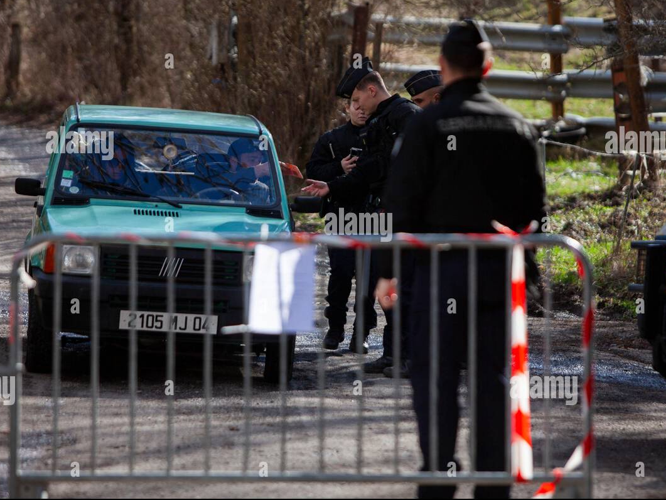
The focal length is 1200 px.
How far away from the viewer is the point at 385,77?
17.8 m

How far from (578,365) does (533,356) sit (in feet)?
1.45

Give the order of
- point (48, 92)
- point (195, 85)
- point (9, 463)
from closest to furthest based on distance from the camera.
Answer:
point (9, 463) → point (195, 85) → point (48, 92)

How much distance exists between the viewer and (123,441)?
6306 millimetres

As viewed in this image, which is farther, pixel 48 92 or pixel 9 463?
pixel 48 92

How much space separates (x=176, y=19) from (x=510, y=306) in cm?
1982

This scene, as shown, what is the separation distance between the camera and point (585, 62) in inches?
518

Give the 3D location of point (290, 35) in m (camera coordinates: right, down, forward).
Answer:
(-0.59, -3.00, 16.78)

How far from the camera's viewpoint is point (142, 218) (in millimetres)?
7959

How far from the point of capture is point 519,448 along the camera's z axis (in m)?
4.86

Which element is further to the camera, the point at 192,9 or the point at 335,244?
the point at 192,9

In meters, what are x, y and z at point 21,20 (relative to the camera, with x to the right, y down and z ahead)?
(-9.42, -6.94, 36.45)

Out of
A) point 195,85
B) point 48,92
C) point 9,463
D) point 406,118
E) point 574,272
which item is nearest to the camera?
point 9,463

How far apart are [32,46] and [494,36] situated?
16.4 meters

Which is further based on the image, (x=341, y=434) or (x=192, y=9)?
(x=192, y=9)

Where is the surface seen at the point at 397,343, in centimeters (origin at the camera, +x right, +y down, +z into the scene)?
(28, 41, 526)

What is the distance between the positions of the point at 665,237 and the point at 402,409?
1.95 m

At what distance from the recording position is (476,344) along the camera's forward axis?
5.02 m

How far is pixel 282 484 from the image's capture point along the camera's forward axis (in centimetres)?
576

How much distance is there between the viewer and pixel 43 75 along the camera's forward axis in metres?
30.1

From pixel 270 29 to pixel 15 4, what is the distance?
21.3 meters

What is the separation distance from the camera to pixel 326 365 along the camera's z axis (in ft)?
28.6

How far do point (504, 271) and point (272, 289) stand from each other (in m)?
1.08
